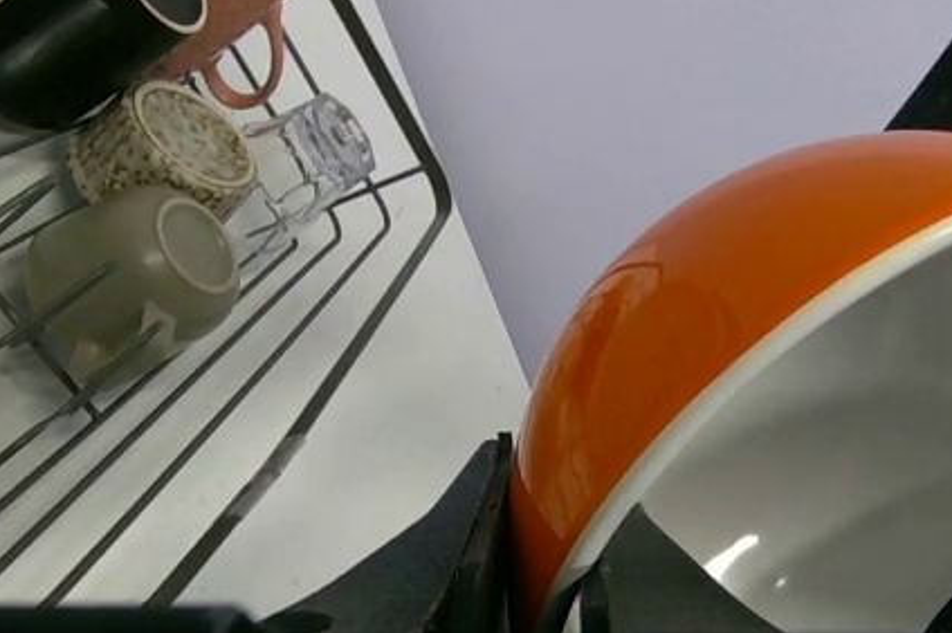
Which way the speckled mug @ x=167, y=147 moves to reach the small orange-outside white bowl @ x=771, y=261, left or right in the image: right.
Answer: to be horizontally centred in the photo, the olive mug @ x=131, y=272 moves right.
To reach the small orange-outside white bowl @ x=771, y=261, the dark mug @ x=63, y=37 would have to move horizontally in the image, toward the right.
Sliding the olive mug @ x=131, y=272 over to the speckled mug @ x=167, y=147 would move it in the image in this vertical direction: up.
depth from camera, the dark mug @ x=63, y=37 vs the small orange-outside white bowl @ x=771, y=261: farther
